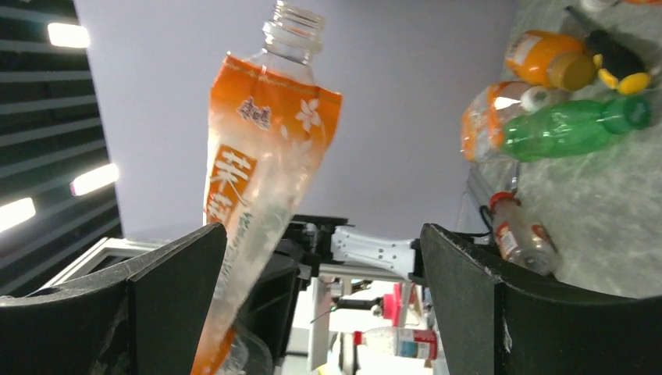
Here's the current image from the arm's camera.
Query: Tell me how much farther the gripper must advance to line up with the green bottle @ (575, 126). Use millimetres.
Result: 179 millimetres in the pointing direction.
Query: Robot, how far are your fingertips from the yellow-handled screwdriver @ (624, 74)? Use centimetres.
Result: Looks like 31.6 centimetres.
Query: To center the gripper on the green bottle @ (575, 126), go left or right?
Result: Right, judging by the image.
